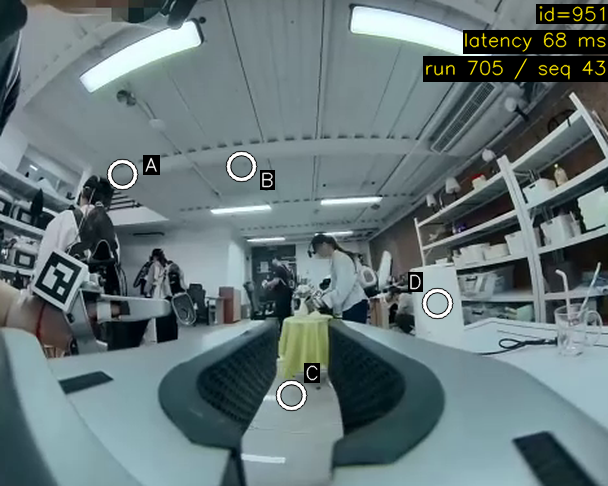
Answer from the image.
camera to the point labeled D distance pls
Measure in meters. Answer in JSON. {"estimate_m": 0.46}
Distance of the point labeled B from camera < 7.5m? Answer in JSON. {"estimate": true}
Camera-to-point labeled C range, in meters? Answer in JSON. {"estimate_m": 1.61}
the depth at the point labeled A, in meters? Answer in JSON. {"estimate_m": 2.54}
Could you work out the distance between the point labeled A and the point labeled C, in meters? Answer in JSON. {"estimate_m": 4.11}
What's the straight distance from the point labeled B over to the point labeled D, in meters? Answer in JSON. {"estimate_m": 3.29}
